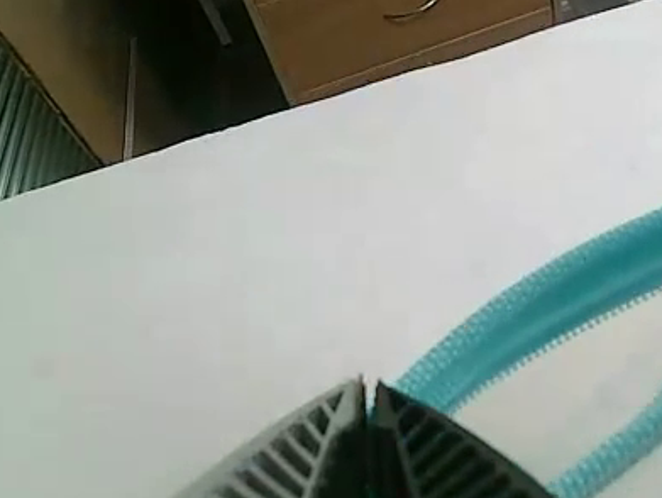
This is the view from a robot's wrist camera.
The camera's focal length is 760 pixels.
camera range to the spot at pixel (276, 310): 52.1 cm
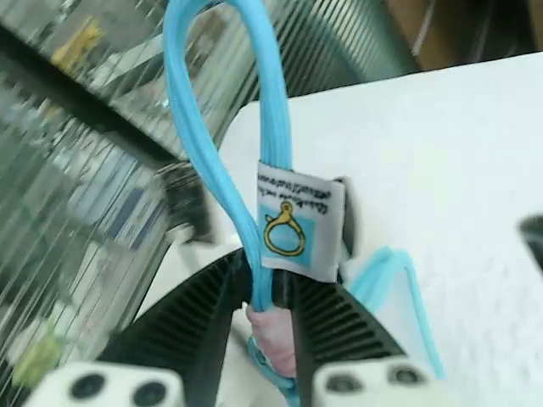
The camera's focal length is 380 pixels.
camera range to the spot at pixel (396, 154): 59.9 cm
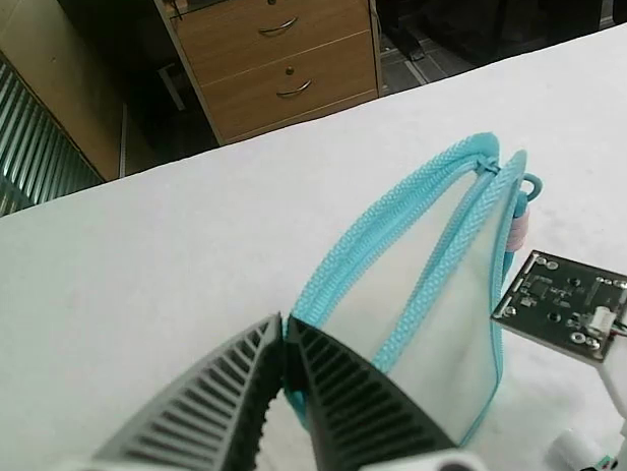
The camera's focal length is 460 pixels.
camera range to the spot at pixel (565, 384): 35.1 cm
